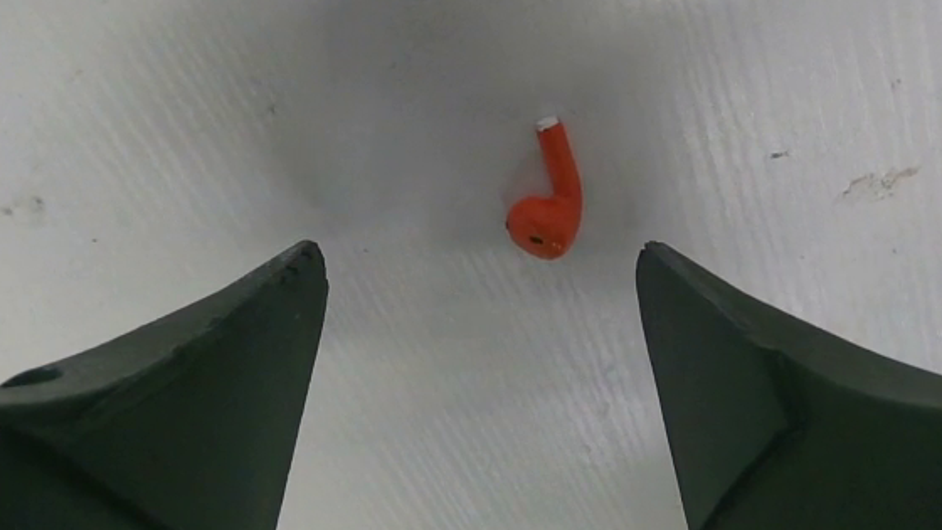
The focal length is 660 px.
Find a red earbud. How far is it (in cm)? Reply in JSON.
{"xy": [549, 211], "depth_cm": 15.0}
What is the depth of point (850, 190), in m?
0.151
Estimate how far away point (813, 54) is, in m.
0.140
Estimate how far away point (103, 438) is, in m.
0.064
